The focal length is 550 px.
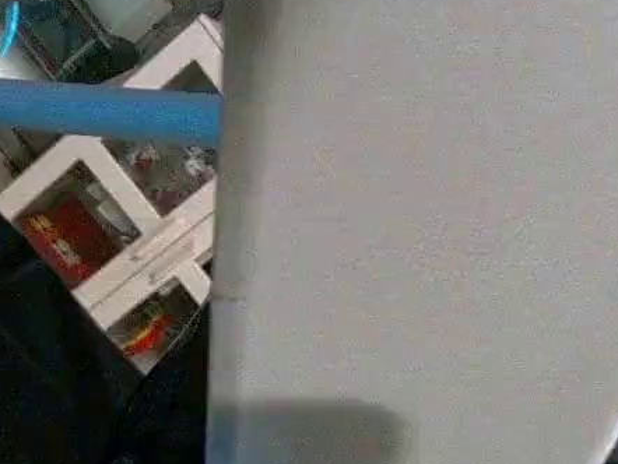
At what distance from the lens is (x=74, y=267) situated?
1397 mm

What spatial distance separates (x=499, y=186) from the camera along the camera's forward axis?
0.169ft

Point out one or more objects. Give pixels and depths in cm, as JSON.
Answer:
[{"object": "white plastic tabletop panel", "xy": [488, 179], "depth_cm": 5.1}]

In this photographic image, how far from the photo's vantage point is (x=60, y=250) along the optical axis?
4.581 feet

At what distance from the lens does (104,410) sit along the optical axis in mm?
508

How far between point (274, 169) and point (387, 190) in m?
0.011

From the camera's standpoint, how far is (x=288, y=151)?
0.052 metres

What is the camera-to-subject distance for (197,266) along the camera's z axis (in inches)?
54.01

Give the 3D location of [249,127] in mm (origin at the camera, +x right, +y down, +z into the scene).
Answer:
(-5, -10, 51)

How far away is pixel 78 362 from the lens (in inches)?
20.62

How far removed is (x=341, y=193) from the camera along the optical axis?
0.053 metres

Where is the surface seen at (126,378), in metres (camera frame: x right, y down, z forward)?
(-0.184, 0.148, 0.566)
